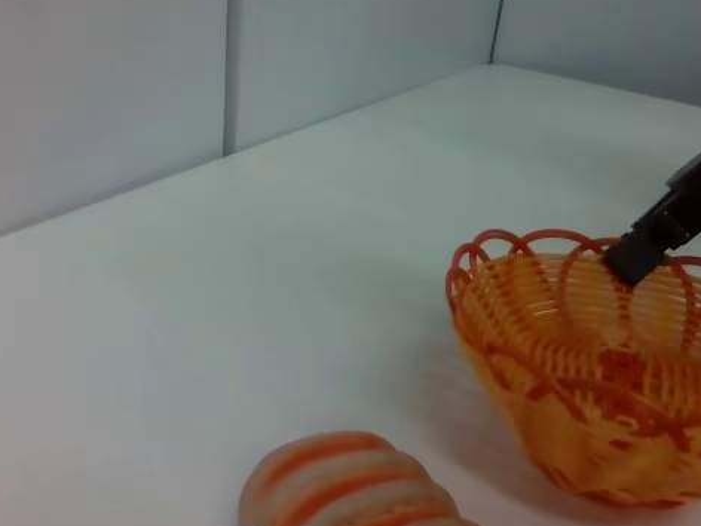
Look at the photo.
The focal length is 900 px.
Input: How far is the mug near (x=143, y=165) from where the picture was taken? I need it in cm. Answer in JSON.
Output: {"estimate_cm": null}
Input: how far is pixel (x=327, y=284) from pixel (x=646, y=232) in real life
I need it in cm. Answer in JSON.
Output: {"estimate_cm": 14.9}
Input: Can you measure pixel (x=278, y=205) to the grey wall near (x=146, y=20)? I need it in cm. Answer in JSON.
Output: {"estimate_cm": 12.6}
